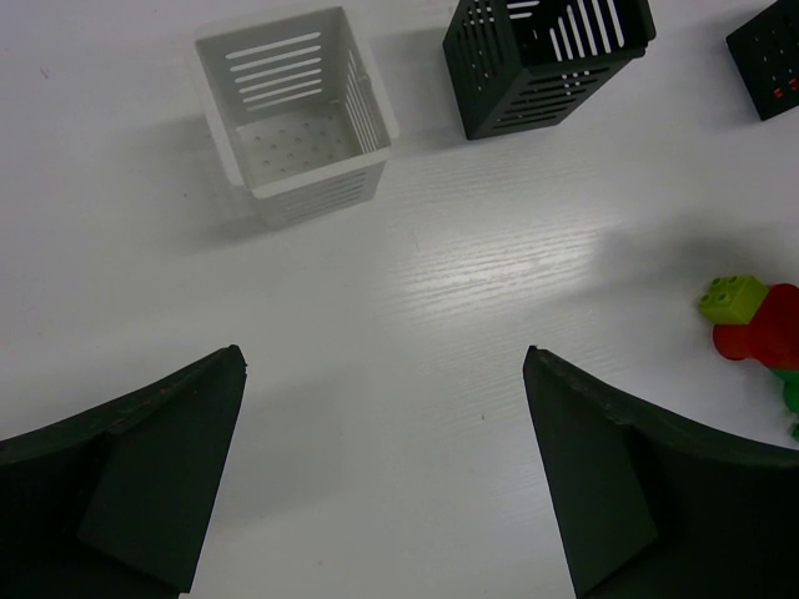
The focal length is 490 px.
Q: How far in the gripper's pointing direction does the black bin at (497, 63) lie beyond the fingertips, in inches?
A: 7.7 inches
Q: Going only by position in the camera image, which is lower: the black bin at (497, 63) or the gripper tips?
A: The gripper tips
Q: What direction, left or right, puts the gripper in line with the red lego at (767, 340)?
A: Right
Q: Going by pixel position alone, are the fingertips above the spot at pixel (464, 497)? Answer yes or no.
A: Yes
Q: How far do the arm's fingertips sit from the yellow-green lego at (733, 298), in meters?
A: 0.315 meters
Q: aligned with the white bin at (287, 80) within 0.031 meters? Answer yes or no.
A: No
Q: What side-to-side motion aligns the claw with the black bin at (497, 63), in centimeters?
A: Right: 6.1 centimeters
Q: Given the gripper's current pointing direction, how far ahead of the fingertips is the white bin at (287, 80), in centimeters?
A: 20.4 centimeters
